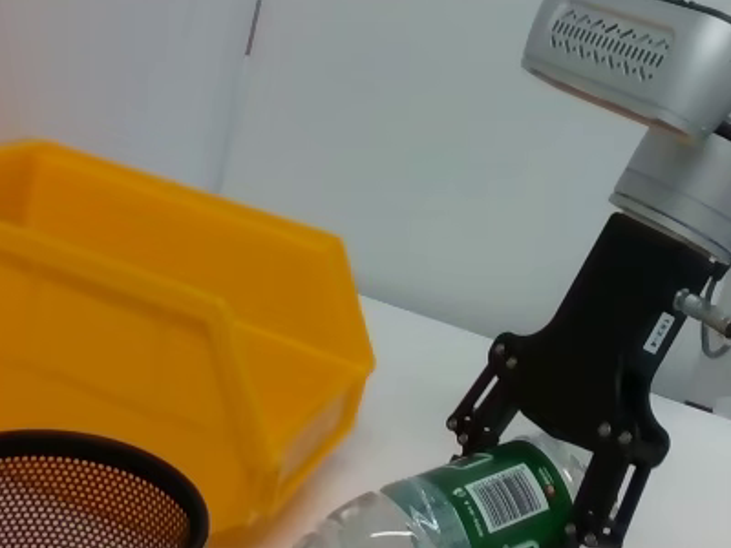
Prompt: Work out how far the spot at (15, 167) is from the camera's viewpoint.
Response: 23.0 inches.

Prompt: The spot at (139, 470) vs the spot at (39, 243): is the first one farther from the camera?
Response: Nope.

Prompt: If you stretched a string from the spot at (139, 470) straight to the spot at (39, 243), how long would it be?
Response: 5.8 inches.

Prompt: closer one? the spot at (311, 263) / the spot at (214, 523)
Response: The spot at (214, 523).

Prompt: Which one is farther, camera-wise: the spot at (183, 147) or the spot at (53, 369)?
Response: The spot at (183, 147).

Prompt: Measure how far the spot at (15, 167) and the spot at (214, 523) are from each other.
Response: 8.9 inches.

